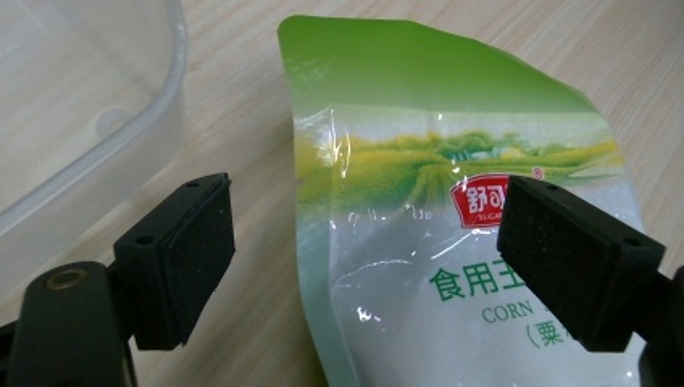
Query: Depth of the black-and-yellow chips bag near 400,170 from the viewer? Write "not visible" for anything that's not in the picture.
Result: not visible
Query: Hey, which is nearer the camera, the spot at pixel 279,126 or the spot at pixel 625,104?
Result: the spot at pixel 279,126
Query: Which one's nearer, the spot at pixel 650,207 or the spot at pixel 279,239?
Result: the spot at pixel 279,239
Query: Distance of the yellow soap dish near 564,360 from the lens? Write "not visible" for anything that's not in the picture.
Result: not visible
Query: Distance from the green bag near 450,242 to the spot at pixel 284,292? Write "not visible" for anything that's not in the picture.
Result: about 6.1 cm
